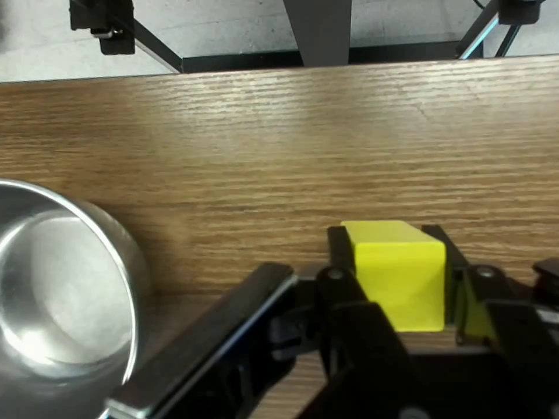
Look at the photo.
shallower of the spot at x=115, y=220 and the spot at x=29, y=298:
the spot at x=115, y=220
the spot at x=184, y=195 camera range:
22.3 centimetres
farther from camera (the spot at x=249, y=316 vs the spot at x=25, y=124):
the spot at x=25, y=124
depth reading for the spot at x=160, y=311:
22.9 centimetres
